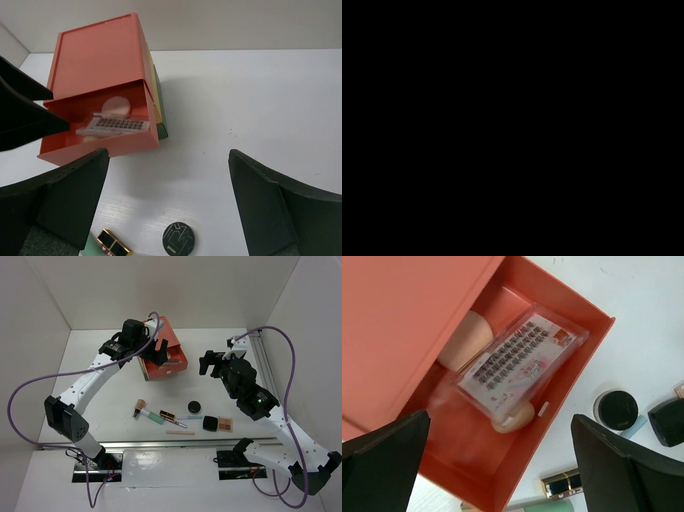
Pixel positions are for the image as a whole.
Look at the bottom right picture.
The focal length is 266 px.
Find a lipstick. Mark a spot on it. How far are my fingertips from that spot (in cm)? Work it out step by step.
Where the fingertips would meet: pixel (498, 417), depth ≈ 14.9 cm
Lipstick: pixel (563, 483), depth ≈ 38.9 cm
Ahead = object depth - fingertip depth = 38.9 - 14.9 = 24.0 cm
Right of the fingertips ≈ 8.6 cm
Down from the fingertips ≈ 12.4 cm
Straight-line distance = √(ahead² + right² + down²) = √(24.0² + 8.6² + 12.4²) = 28.3 cm
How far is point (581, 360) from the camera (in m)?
0.23
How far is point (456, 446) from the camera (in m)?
0.24
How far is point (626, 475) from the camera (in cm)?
8.0
